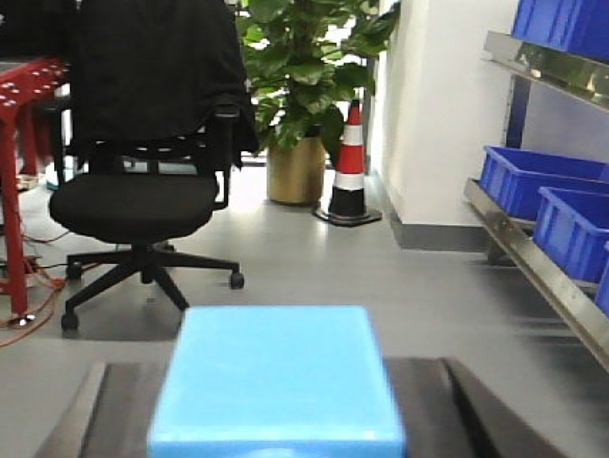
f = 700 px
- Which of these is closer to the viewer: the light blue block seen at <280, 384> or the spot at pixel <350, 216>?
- The light blue block seen at <280, 384>
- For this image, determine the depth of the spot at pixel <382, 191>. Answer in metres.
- Approximately 3.14 m
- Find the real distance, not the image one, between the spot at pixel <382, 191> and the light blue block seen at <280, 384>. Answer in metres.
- Approximately 3.08 m
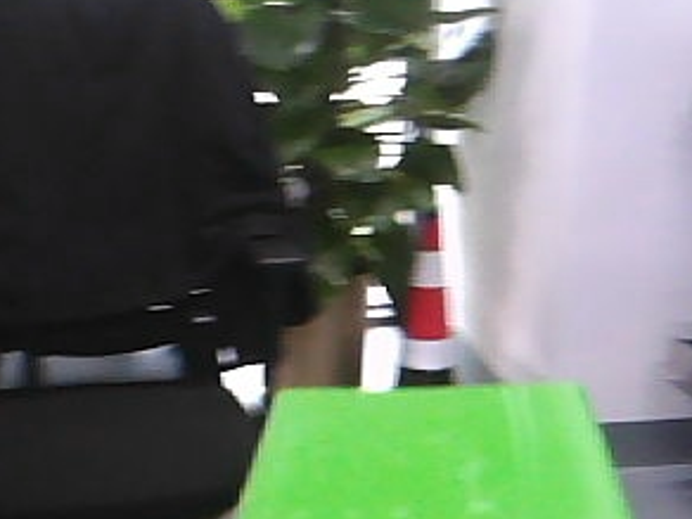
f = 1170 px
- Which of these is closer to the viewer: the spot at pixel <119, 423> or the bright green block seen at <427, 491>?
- The bright green block seen at <427, 491>
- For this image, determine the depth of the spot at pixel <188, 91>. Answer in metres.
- Approximately 1.82 m
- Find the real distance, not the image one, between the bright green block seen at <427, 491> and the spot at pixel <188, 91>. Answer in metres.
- Approximately 1.77 m
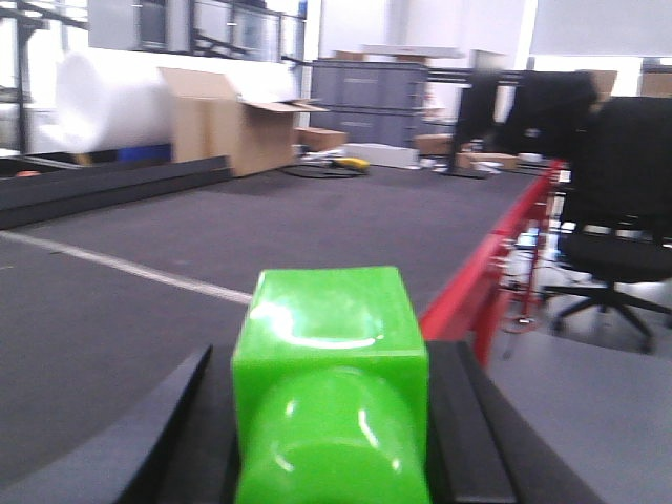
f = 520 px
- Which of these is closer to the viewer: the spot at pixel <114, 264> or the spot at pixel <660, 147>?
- The spot at pixel <114, 264>
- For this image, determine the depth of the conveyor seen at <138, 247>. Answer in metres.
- Approximately 1.01 m
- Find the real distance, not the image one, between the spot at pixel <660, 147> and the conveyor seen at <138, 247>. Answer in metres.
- Approximately 2.52 m
